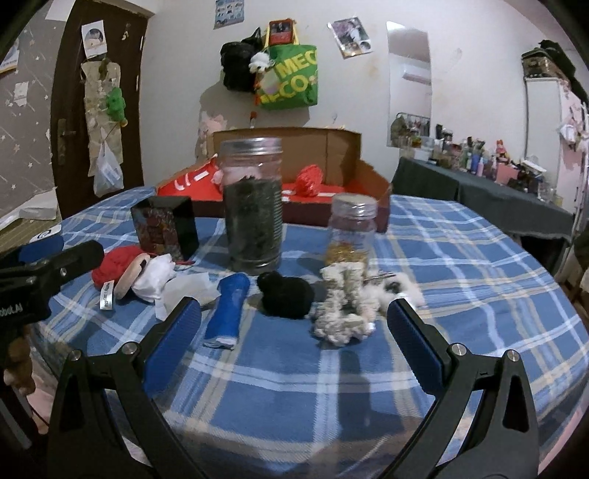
1. For this image, is the camera closer to the point at (194, 300) or not, when compared with the point at (297, 114)?
yes
2. Is it the case that the point at (277, 382) lies farther from the camera than the point at (469, 143)?
no
3. Which is closer: the point at (391, 178), the point at (241, 310)?
point at (241, 310)
4. The point at (194, 300) is how far from the point at (297, 114) in centimeters? Digits only.
134.3
5. How far does the camera sit from the point at (193, 258) in centimeters? Digits only.
24.4
6. Find the real distance, not the image one, between the point at (391, 178) and the point at (469, 143). In centimeters, please. Digits only.
61.6
